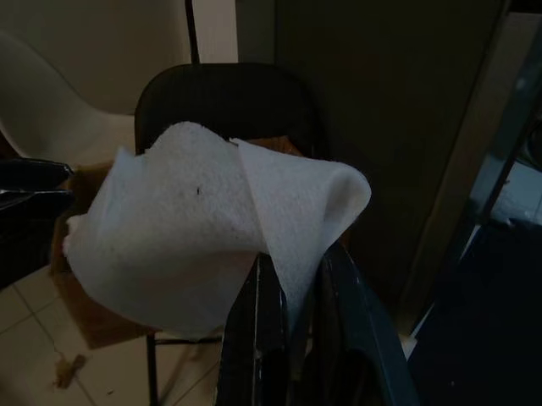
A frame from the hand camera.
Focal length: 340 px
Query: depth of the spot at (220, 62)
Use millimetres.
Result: 855mm.
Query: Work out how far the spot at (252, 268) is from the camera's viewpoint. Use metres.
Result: 0.079m.
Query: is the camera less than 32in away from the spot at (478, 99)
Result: Yes.
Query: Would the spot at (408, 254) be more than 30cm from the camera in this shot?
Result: Yes.
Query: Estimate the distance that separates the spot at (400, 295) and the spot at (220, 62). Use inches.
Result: 30.2in.
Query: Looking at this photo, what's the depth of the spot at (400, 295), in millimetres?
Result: 919mm.
